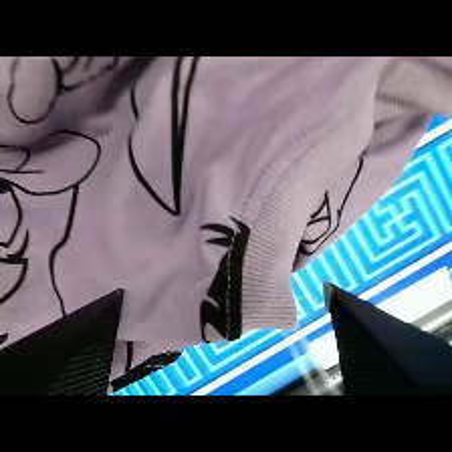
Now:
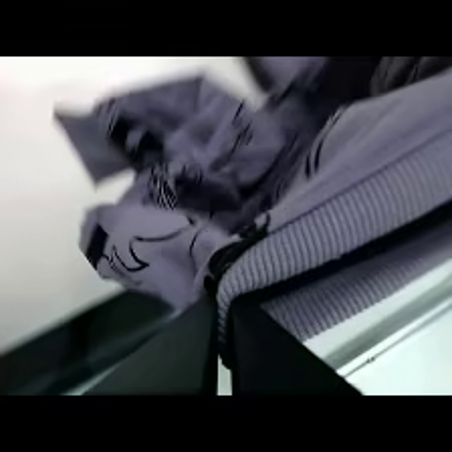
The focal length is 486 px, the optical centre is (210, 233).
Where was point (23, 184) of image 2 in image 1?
out of view
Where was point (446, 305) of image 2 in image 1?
out of view
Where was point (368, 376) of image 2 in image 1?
out of view
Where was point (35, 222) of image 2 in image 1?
out of view
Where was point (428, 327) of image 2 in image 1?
out of view
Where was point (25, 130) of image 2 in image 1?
out of view
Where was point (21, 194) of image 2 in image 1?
out of view
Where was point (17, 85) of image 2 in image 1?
out of view
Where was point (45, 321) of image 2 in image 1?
out of view
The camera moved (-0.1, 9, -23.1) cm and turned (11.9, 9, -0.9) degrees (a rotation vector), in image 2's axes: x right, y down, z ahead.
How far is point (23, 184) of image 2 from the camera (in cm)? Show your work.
In image 1: out of view, so can't triangulate
Depth by eye ~ 46.3 cm
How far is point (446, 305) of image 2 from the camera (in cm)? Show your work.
In image 1: out of view, so can't triangulate
Depth by eye ~ 55.0 cm
